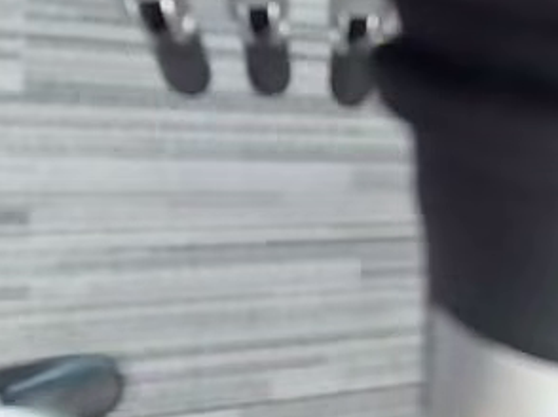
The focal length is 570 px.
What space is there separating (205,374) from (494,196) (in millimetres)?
596

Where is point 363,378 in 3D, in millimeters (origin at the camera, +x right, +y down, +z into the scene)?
(96, 191, 640)

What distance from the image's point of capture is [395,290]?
0.660 metres

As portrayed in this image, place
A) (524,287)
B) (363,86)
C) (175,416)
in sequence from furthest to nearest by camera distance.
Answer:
1. (175,416)
2. (363,86)
3. (524,287)

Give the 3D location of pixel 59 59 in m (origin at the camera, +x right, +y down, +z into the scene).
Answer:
(-0.233, -0.161, 0.654)

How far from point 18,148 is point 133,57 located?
15.4cm

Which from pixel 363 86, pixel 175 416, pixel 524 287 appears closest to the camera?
pixel 524 287

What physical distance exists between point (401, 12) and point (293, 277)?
1.944 feet

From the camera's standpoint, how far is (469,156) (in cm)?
5.9

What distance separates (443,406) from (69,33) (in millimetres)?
680

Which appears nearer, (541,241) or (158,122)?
(541,241)

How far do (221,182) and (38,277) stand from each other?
205 millimetres

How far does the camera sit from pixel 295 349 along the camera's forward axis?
636 mm

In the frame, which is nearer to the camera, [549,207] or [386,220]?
[549,207]

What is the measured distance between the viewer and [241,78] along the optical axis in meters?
0.673

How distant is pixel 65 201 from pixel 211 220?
0.149 metres

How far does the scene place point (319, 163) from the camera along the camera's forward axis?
2.196 feet

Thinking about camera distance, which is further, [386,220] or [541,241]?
[386,220]

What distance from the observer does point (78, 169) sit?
638 millimetres

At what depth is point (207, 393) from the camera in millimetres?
618

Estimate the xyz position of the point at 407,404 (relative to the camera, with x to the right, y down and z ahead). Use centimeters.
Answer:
(14.6, 22.3, 64.3)

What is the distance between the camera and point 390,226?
2.196 feet

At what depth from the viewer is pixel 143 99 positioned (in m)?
0.657
